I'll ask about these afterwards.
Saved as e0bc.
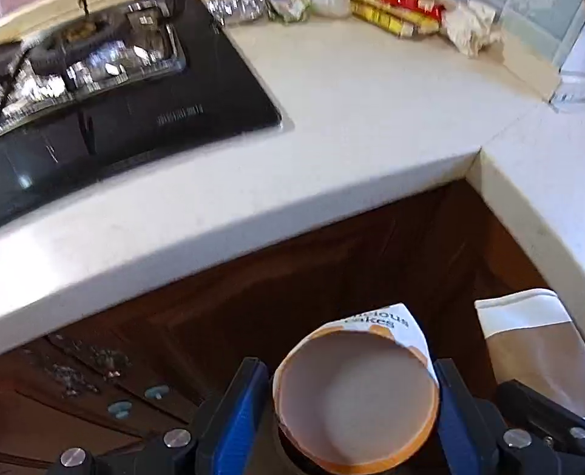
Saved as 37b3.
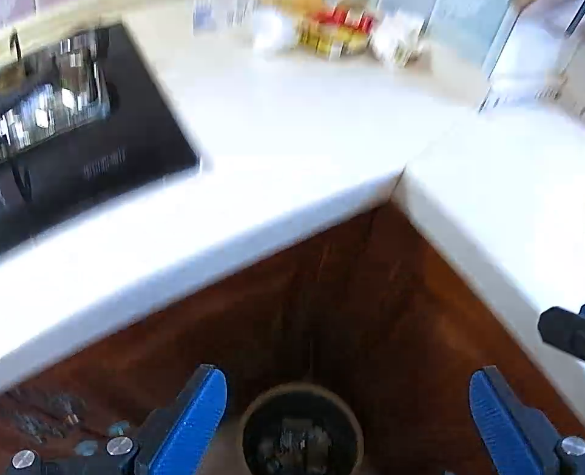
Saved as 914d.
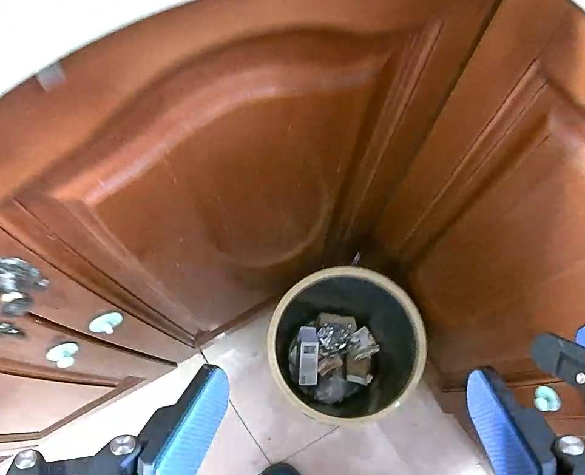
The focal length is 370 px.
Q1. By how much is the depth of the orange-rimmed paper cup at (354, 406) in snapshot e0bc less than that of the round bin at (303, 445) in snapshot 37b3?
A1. 696 millimetres.

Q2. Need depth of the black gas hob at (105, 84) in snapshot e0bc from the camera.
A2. 319 millimetres.

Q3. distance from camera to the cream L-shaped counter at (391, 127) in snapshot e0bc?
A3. 316 millimetres.

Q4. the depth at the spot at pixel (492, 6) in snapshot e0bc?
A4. 410 millimetres.

